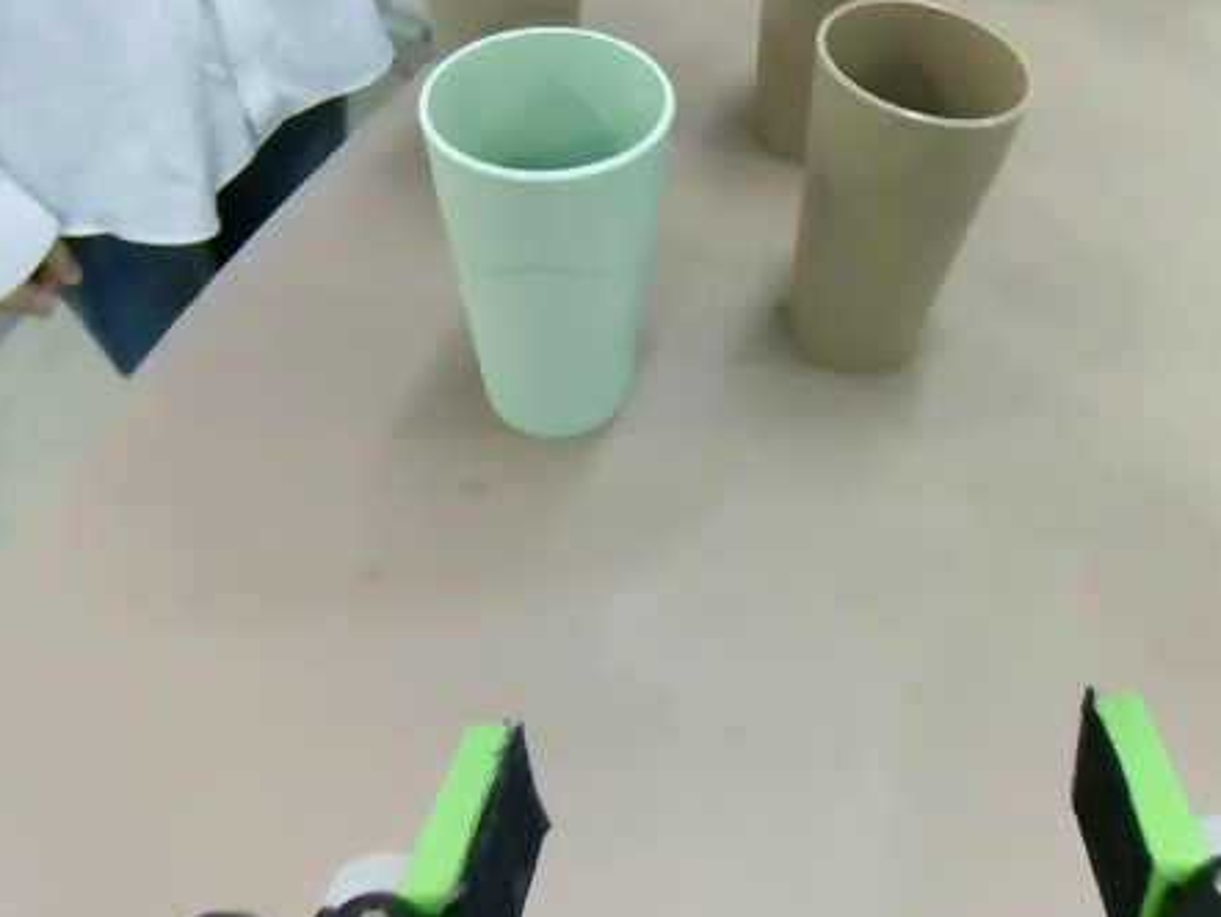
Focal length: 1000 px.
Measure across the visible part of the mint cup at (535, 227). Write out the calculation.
Real span ~ 7.7 cm
Edge pixels: (444, 214), (651, 245)
Span in pixels = sqrt((651 - 444)**2 + (245 - 214)**2) = 209 px
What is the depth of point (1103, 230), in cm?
56.3
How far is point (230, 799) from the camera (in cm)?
33.4
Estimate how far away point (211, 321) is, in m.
0.465
